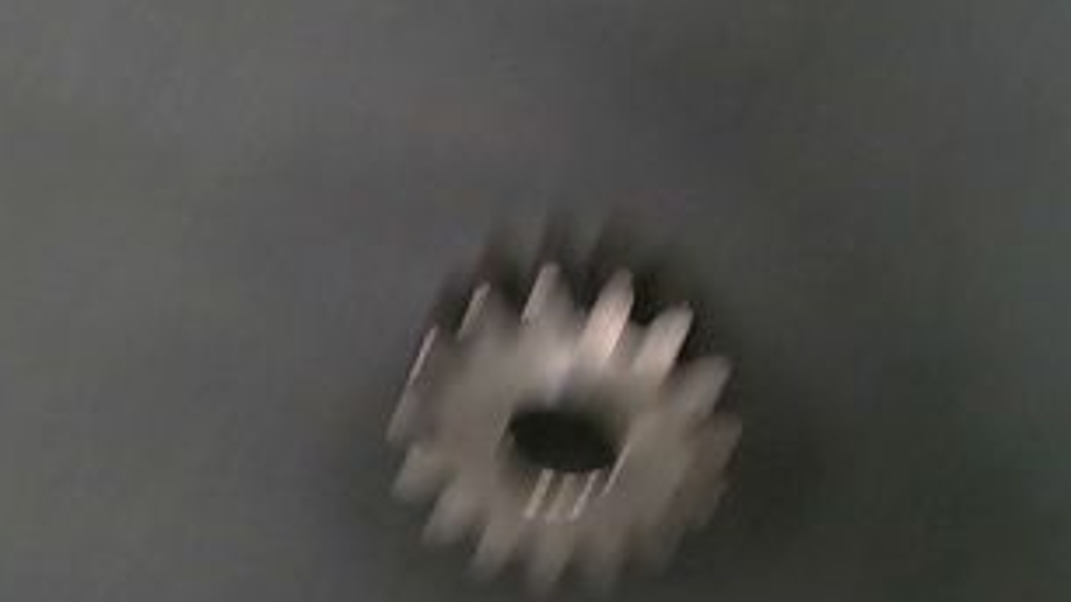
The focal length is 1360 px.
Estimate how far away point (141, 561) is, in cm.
20.8
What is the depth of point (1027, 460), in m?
0.19
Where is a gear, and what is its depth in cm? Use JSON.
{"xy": [568, 442], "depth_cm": 16.9}
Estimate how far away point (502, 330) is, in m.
0.16
